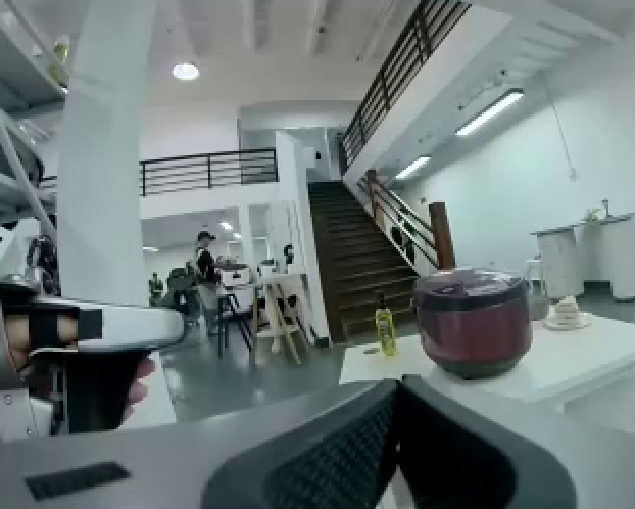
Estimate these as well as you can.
Is point (207, 197) nearer the camera than point (627, 195), or is it the reverse? Point (627, 195).
Guess how far point (348, 334) is from the lens. No need to be exact. Roughly 3.1 metres.
Estimate the distance between the camera and point (517, 305). No need to be exact. Roughly 0.5 metres.
What's the depth to point (344, 248)? No need to be exact. Roughly 4.6 metres.
Tell me how far into the scene point (323, 264) sits, measured from the camera. No need to be exact. Roughly 3.0 metres.
how far between point (344, 248) and point (323, 264)
No need to be exact. Roughly 1.6 metres.
Distance of point (564, 43) from the lens? No need to be exact. Roughly 2.0 metres.
